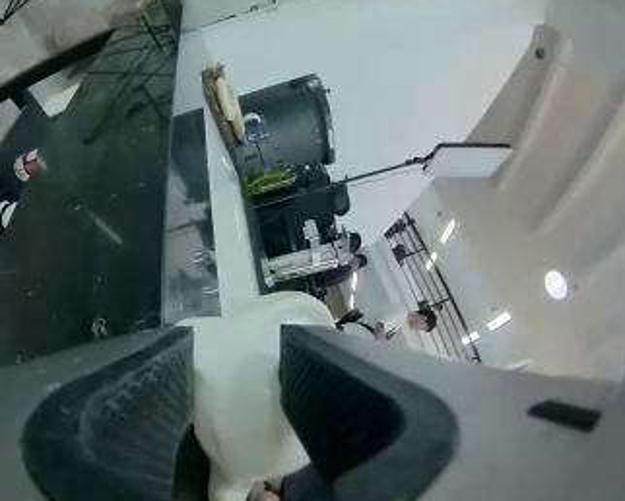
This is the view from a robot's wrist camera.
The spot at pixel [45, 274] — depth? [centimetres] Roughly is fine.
14 cm.

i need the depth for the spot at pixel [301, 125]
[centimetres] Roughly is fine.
162 cm.

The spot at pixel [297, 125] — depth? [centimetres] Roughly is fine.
162 cm.

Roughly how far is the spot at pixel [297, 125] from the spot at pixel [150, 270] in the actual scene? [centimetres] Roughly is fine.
165 cm.

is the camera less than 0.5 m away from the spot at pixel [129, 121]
Yep.

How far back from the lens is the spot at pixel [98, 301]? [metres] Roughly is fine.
0.13 m.

